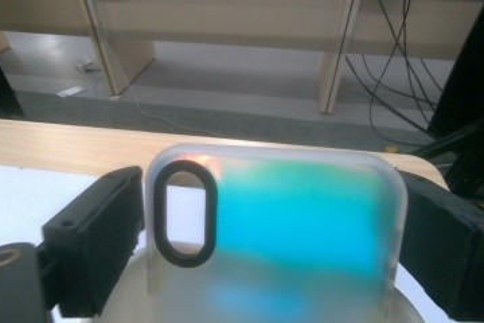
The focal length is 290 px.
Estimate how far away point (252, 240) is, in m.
0.075
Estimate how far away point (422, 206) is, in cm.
7.9
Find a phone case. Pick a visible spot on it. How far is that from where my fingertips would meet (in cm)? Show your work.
Where the fingertips would meet: pixel (255, 178), depth ≈ 11.2 cm
Phone case: pixel (295, 261), depth ≈ 7.5 cm
Forward = object depth − fingertip depth = 7.5 − 11.2 = -3.7 cm
Right of the fingertips ≈ 0.7 cm
Down from the fingertips ≈ 1.9 cm
Distance = √(forward² + right² + down²) = √((-3.7)² + 0.7² + 1.9²) = 4.2 cm
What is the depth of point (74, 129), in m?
0.354
